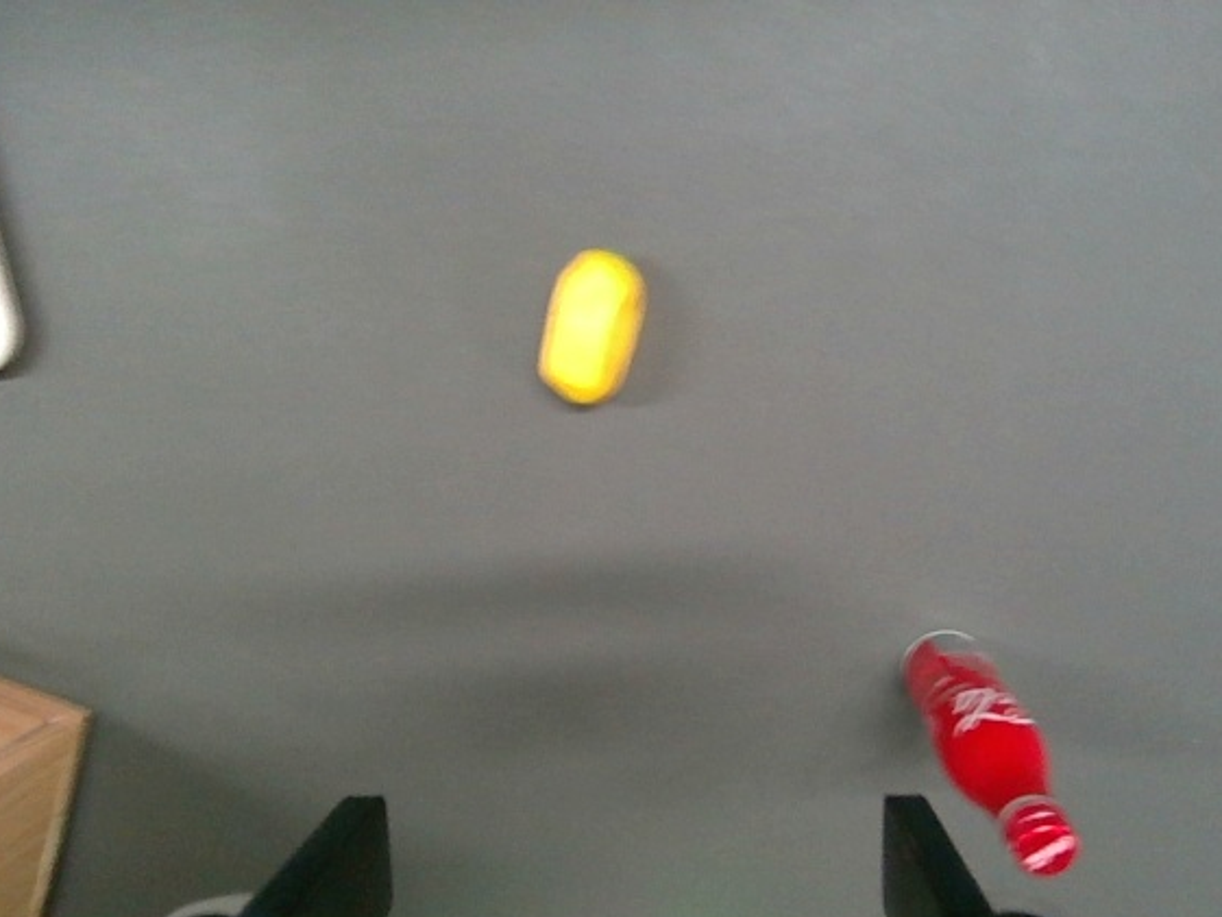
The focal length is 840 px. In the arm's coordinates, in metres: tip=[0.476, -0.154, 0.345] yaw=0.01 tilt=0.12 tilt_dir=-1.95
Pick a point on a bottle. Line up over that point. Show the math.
Bottle: at (990, 746)
Spot straight below the gripper: (692, 469)
Error right in the picture ~ 0.145 m
Error up in the picture ~ -0.111 m
Picture right, in the arm's axes = (cos(yaw), sin(yaw)) = (cos(0.01), sin(0.01)) = (1.000, 0.010)
Picture up, in the arm's axes = (-sin(yaw), cos(yaw)) = (-0.010, 1.000)
Move = error right * picture right + error up * picture up = 0.145 * (1.000, 0.010) + (-0.111) * (-0.010, 1.000) = (0.146, -0.110) m
Target = tip + move = (0.476, -0.154) + (0.146, -0.110) = (0.622, -0.264) m
Length of the move = sqrt(0.146**2 + (-0.110)**2) = 0.183 m
Lined up before the move (within 0.02 m)? 0.183 >= 0.02, so no
